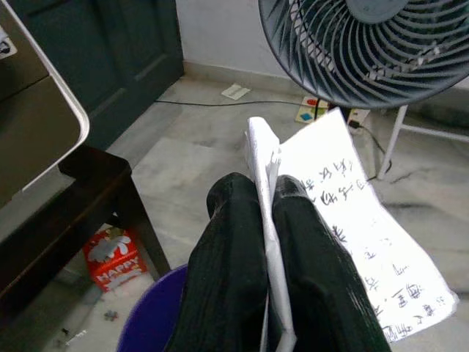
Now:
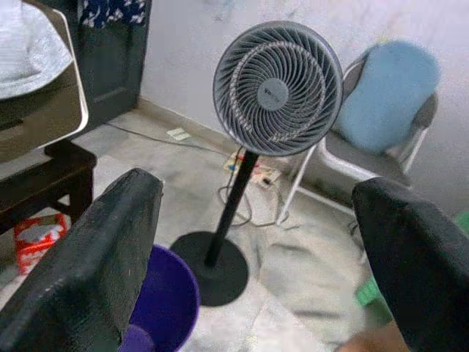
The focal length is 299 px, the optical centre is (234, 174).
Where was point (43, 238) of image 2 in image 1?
[112, 255]
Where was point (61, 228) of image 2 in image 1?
[128, 240]
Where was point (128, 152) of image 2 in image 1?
[185, 128]
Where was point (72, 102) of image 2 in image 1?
[54, 104]
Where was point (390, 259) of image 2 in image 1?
on the gripper
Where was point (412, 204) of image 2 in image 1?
on the gripper
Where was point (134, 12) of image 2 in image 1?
out of view
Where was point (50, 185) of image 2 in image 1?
[75, 219]
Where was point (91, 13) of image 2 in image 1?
out of view
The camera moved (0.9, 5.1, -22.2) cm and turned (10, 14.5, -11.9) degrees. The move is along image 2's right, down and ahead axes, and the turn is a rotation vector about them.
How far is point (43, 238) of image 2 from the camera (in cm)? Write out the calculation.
Same point in image 1: (112, 255)
Lens distortion: small
With the camera's turn undone = (112, 255) rotated by (-10, -14.5, 11.9) degrees = (-26, 290)
Disparity in x = -26 - 43 = -69 px
Pixels from centre = -26 - 234 = -260 px
Depth = (focal length · move right - pixels from centre · move ahead) / disparity = (299 · 0.9 - (-260) · (-22.2)) / (-69) = (269.1 - 5772) / (-69) = -5502.9 / (-69) = 79.8 cm
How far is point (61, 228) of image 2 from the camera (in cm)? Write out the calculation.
Same point in image 1: (128, 240)
Lens distortion: small
With the camera's turn undone = (128, 240) rotated by (-10, -14.5, 11.9) degrees = (3, 274)
Disparity in x = 3 - 61 = -58 px
Pixels from centre = 3 - 234 = -231 px
Depth = (focal length · move right - pixels from centre · move ahead) / disparity = (299 · 0.9 - (-231) · (-22.2)) / (-58) = (269.1 - 5128.2) / (-58) = -4859.1 / (-58) = 83.8 cm
